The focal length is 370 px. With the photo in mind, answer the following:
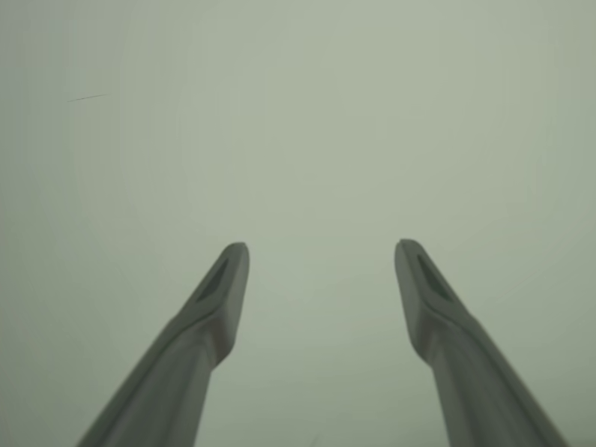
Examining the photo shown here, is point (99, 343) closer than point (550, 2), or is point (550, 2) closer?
point (550, 2)

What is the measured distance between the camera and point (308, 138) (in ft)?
2.215

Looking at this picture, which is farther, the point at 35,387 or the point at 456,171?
the point at 35,387

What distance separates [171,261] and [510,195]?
63.2cm

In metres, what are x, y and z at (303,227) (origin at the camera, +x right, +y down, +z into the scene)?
(0.011, 0.008, 0.689)

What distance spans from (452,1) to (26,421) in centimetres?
120.7

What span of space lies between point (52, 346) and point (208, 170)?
0.529m

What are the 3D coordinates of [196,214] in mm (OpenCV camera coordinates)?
(-193, -16, 717)

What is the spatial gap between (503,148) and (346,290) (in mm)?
357

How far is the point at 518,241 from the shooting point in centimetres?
63.2

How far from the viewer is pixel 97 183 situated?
2.438 feet

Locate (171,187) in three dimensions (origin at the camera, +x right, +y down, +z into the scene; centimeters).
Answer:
(-24.1, -6.8, 72.1)

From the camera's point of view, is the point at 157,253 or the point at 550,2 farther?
the point at 157,253

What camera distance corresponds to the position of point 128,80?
71.6 centimetres

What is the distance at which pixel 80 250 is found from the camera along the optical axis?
759mm

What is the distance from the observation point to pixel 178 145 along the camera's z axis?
712 millimetres

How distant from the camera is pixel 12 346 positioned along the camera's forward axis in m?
0.795

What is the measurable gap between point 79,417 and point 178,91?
729 millimetres

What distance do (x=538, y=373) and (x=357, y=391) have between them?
335 millimetres

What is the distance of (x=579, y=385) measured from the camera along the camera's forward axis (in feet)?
2.085

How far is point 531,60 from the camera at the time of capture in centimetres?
60.5
